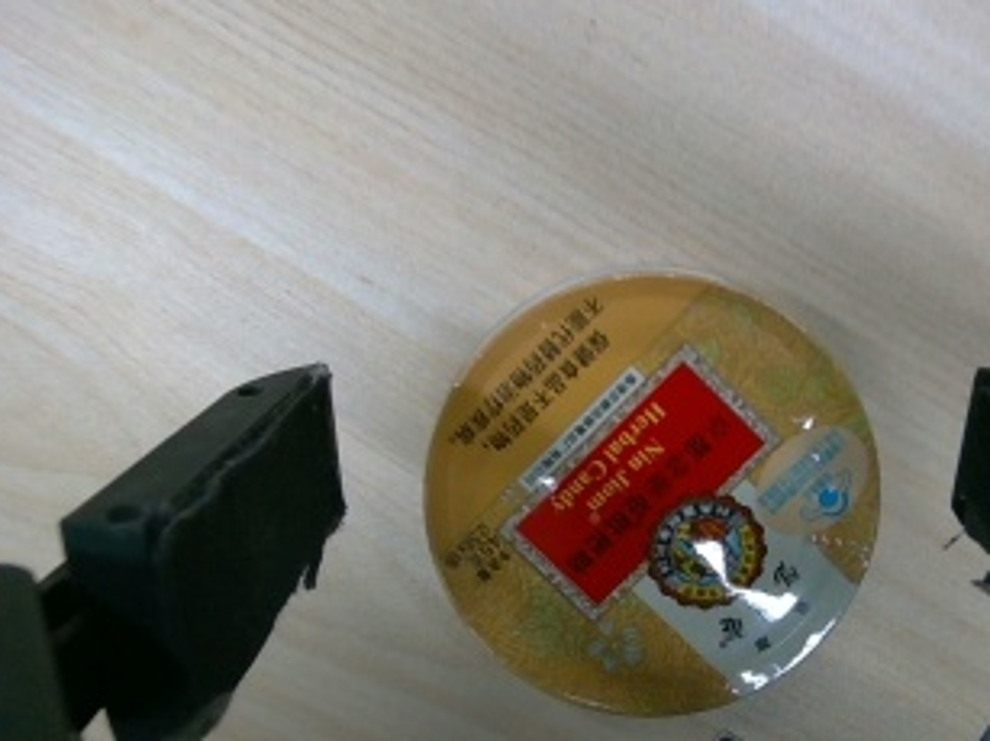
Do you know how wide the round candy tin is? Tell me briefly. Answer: About 6.7 cm, judging by the image.
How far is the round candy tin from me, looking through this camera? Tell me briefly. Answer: Roughly 10.7 cm from the viewpoint.
